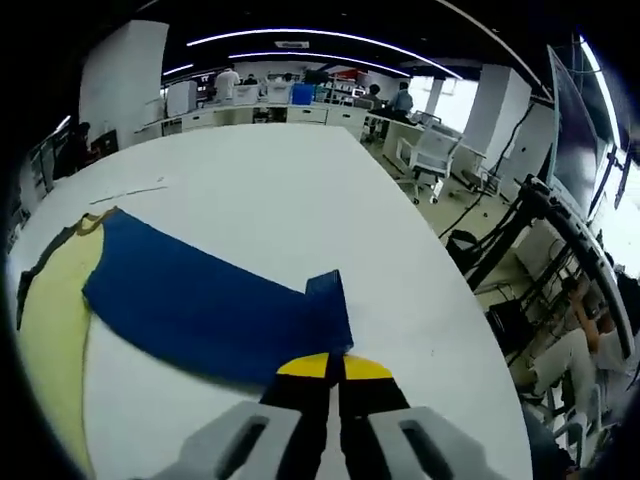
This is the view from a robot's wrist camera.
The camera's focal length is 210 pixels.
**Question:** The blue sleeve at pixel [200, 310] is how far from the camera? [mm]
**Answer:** The blue sleeve at pixel [200, 310] appears at a camera distance of 157 millimetres.

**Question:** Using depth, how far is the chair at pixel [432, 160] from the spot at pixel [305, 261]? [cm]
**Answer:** From the chair at pixel [432, 160] to the spot at pixel [305, 261] it is 213.0 centimetres.

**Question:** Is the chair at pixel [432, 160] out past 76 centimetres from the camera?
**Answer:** yes

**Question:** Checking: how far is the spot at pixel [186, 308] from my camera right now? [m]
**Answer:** Relative to the camera, the spot at pixel [186, 308] sits at a depth of 0.155 metres.

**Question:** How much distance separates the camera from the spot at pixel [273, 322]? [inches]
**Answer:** The camera is separated from the spot at pixel [273, 322] by 6.3 inches.

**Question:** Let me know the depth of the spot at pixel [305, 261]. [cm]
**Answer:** The spot at pixel [305, 261] has a depth from the camera of 22.2 centimetres.

